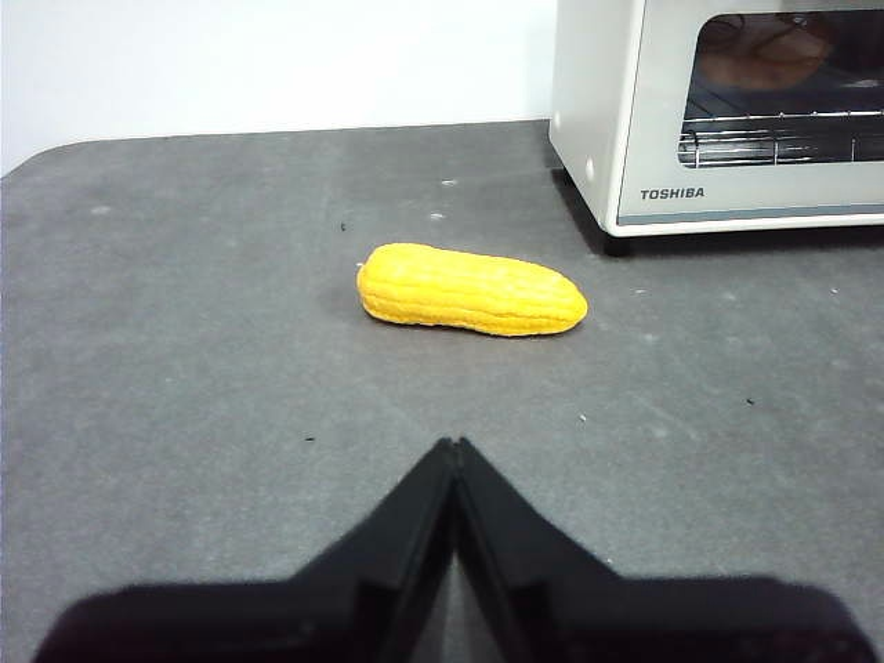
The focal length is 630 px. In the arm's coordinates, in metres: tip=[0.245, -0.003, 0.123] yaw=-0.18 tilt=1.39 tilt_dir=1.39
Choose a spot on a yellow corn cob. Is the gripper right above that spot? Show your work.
Yellow corn cob: at (412, 283)
Spot straight below the gripper: below the image
Error right in the image ≈ -0.024 m
Error up in the image ≈ 0.227 m
Image right, in the arm's axes = (cos(yaw), sin(yaw)) = (cos(-0.18), sin(-0.18)) = (0.984, -0.179)
Image up, in the arm's axes = (-sin(yaw), cos(yaw)) = (0.179, 0.984)
Move = error right · image right + error up · image up = -0.024 · (0.984, -0.179) + 0.227 · (0.179, 0.984) = (0.017, 0.228) m
New position = tip + move = (0.245, -0.003) + (0.017, 0.228) = (0.262, 0.225) m
Distance to move = √(0.017² + 0.228²) = 0.229 m
Lined up (within 0.02 m)? 0.229 ≥ 0.02, so no
